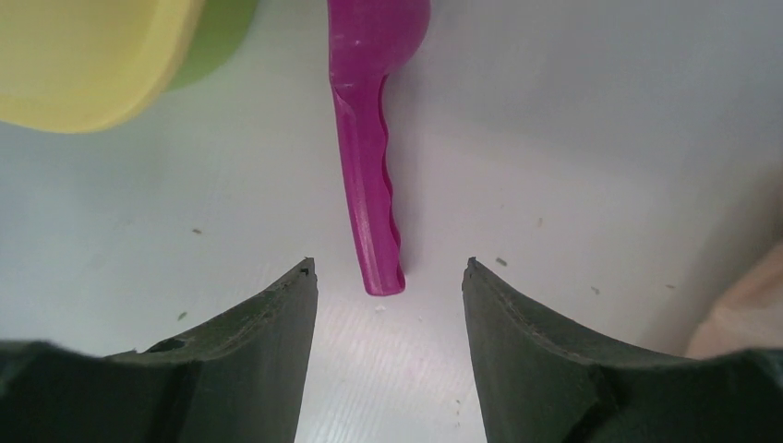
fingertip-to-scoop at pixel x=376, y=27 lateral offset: 0.2 inches left
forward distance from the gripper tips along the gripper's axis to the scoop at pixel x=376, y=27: 3.5 inches
